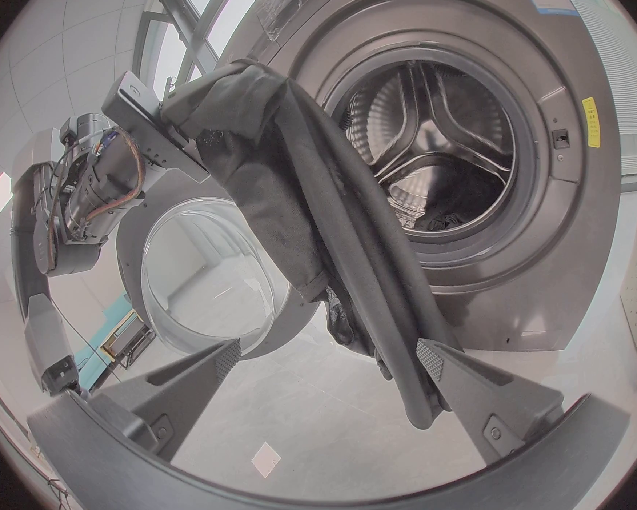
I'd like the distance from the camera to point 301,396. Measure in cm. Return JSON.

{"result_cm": 49.8}

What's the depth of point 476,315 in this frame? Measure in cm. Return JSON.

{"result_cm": 28.4}

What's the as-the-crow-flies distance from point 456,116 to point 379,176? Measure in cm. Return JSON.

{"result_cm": 27.8}

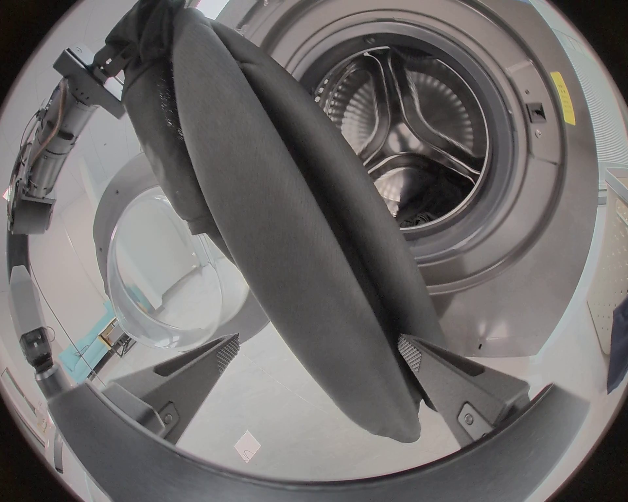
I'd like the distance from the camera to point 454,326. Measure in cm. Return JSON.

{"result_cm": 23.6}

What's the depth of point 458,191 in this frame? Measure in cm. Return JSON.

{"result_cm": 34.0}

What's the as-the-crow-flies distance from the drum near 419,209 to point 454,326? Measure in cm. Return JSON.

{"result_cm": 29.9}

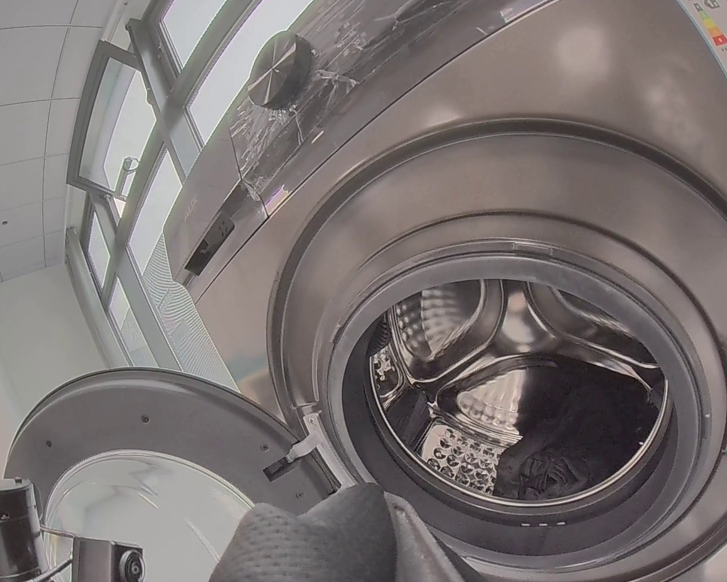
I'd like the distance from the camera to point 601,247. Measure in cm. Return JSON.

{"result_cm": 14.4}

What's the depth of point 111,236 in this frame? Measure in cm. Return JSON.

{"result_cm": 237.0}

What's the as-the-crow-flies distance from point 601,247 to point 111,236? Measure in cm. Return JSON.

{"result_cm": 334.6}

